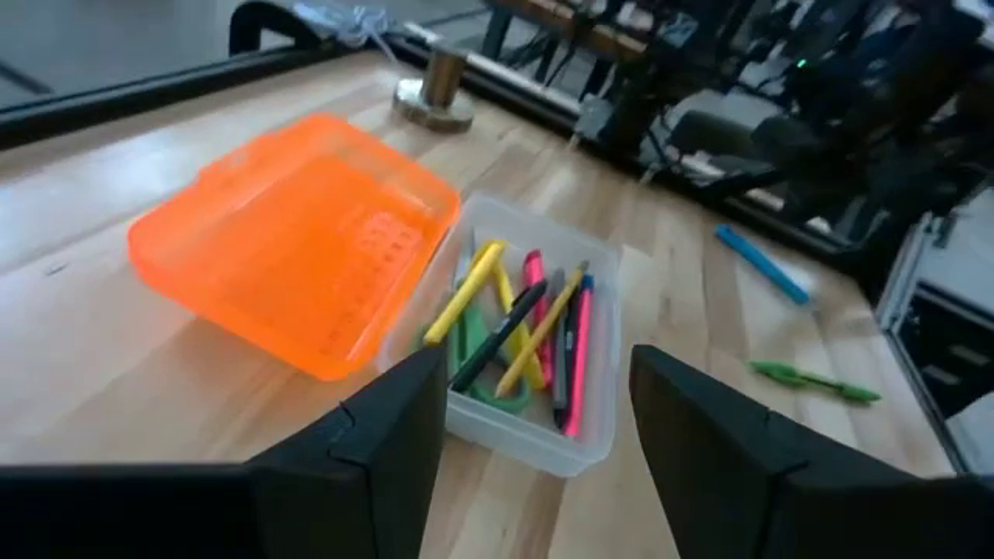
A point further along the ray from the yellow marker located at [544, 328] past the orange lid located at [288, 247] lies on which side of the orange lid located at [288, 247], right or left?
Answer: Left.
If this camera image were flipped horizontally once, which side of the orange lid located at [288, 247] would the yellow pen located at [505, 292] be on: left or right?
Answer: Left.
